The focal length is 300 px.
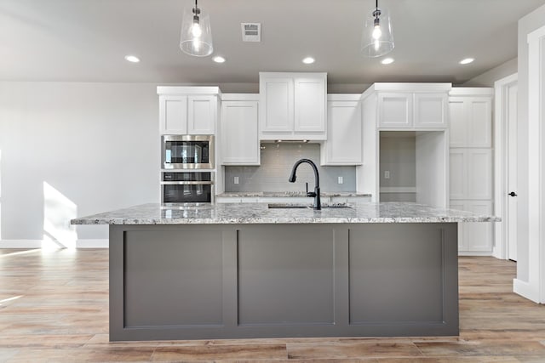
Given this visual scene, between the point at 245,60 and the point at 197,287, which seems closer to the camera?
the point at 197,287

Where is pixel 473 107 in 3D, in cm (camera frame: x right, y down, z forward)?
(280, -103, 419)

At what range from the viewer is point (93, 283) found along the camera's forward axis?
3.20 meters

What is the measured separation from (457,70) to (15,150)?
6.85 meters

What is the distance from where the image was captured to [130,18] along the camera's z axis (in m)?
2.85

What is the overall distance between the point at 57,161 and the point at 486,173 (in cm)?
648

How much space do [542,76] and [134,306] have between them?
12.4 ft

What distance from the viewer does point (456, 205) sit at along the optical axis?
4.18 metres

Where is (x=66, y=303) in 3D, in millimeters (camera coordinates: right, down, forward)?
(-1842, 1091, 2688)

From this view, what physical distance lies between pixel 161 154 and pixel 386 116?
3.09m

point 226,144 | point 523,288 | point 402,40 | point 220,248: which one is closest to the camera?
point 220,248

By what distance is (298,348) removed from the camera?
75.4 inches

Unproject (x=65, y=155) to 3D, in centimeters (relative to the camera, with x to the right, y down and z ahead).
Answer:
(-332, -41, 483)

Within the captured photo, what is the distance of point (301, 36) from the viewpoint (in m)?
3.21

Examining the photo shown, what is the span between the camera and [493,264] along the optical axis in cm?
379

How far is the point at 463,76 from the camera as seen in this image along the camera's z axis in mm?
4520

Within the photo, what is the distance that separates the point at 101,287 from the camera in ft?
10.1

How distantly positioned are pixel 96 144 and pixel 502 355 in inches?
215

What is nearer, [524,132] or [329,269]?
[329,269]

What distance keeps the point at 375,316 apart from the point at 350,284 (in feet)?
0.93

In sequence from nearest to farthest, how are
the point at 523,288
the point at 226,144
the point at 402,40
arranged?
the point at 523,288 < the point at 402,40 < the point at 226,144

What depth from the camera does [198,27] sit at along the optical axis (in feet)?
6.61

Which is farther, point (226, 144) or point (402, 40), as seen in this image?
point (226, 144)
